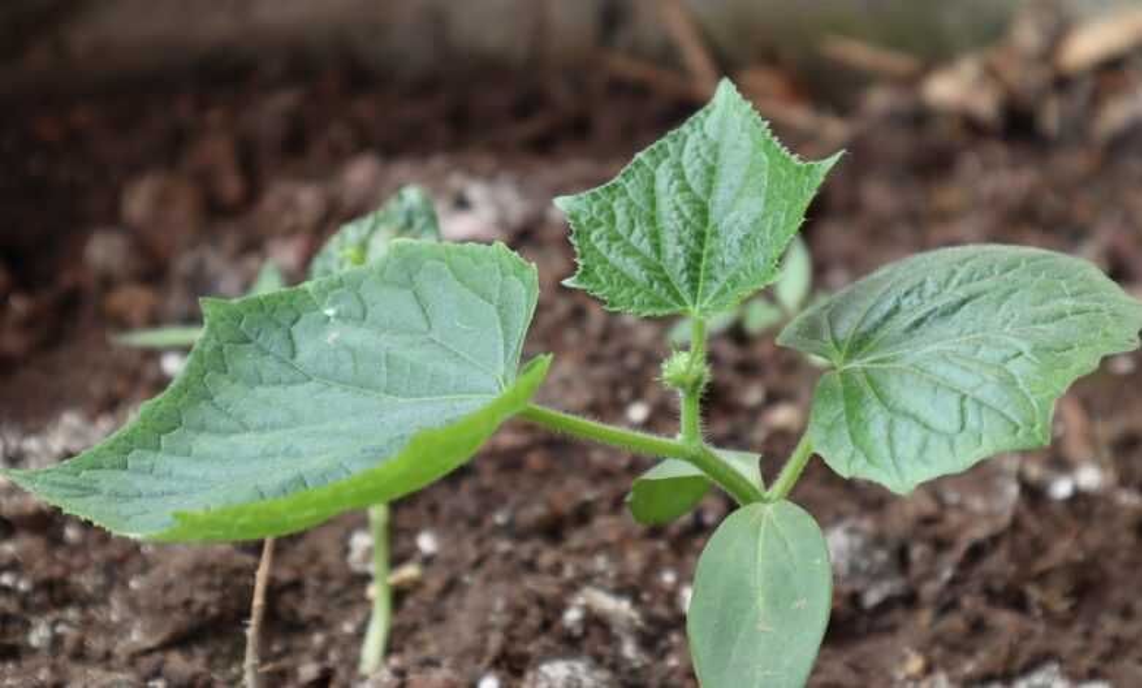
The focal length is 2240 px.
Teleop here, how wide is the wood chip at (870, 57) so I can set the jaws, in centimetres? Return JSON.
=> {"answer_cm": 0.7}
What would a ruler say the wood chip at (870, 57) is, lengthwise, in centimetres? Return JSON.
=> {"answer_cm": 2.6}
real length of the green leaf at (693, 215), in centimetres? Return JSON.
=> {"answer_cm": 4.3}
